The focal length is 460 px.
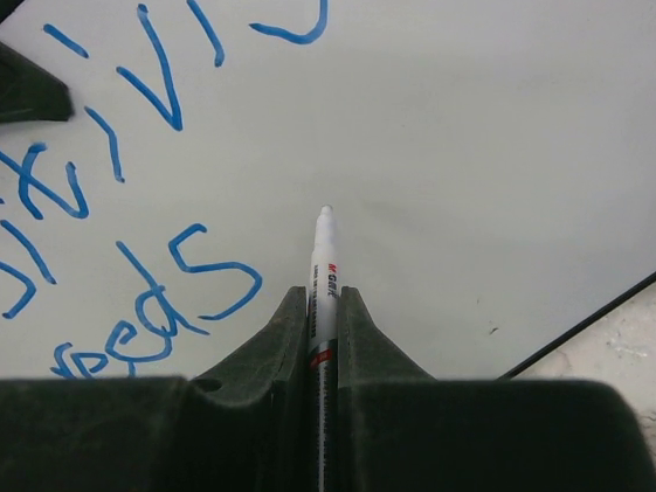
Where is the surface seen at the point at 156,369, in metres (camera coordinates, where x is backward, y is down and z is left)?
(-0.246, 0.065, 0.091)

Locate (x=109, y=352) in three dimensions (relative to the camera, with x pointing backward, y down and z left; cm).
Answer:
(-23.9, 5.4, 11.2)

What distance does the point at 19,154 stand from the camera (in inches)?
7.56

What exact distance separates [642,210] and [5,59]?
0.30 m

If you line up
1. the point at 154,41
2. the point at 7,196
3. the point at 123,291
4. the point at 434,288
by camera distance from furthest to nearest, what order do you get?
1. the point at 434,288
2. the point at 123,291
3. the point at 7,196
4. the point at 154,41

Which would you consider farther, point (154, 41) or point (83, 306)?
point (83, 306)

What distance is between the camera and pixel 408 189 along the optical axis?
0.22 metres

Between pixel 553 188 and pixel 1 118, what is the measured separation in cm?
24.4

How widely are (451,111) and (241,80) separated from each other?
3.66 inches

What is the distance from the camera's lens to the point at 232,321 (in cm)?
23.9

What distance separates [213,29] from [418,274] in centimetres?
14.8

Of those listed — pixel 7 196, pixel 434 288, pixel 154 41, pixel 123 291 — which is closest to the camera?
pixel 154 41

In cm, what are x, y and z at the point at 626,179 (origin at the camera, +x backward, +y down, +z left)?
(-23.0, -3.5, -15.5)

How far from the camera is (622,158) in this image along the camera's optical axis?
0.22m

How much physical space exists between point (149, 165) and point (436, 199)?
0.13 metres

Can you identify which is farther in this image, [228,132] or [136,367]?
[136,367]

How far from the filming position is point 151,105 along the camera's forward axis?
18.9 centimetres

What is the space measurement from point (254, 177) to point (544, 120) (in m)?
0.14

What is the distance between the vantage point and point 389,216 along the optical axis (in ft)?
0.73

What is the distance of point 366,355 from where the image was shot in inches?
3.62

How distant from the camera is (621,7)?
0.19 metres

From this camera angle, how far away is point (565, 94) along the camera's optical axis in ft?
0.68

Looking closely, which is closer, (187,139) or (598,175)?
(187,139)
